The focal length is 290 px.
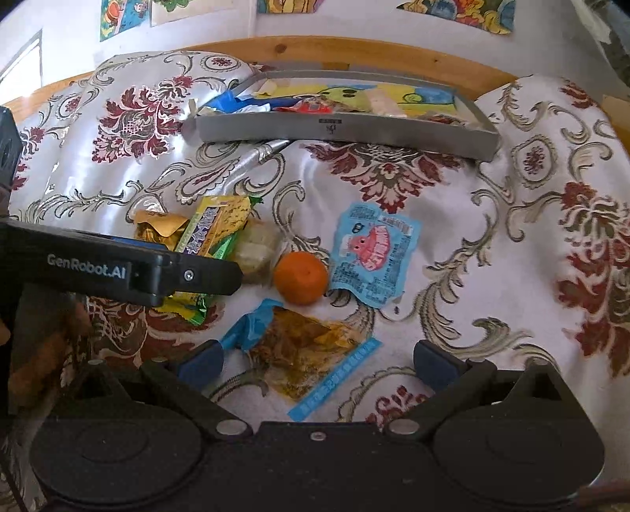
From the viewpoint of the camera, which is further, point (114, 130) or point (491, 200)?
point (114, 130)

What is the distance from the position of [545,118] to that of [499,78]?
0.222 metres

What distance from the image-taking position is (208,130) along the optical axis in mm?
312

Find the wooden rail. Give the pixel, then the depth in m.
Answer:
(354,49), 0.415 m

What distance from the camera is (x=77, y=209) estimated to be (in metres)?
0.236

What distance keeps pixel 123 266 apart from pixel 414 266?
19.7 cm

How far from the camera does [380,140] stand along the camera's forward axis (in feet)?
0.931

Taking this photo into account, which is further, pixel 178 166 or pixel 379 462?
pixel 178 166

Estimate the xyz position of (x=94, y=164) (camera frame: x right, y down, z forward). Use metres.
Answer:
(-0.281, -0.133, 0.272)

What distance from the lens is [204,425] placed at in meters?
0.055

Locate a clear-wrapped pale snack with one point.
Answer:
(256, 246)

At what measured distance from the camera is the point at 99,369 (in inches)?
2.68

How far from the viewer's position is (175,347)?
0.515 feet

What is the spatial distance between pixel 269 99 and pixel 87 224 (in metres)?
0.340

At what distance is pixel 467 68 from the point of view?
37.9cm

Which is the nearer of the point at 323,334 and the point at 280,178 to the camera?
the point at 323,334

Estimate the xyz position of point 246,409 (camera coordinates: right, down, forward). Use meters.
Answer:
(-0.035, 0.068, 0.130)

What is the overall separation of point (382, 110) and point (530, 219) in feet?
0.639

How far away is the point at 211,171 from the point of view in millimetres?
294
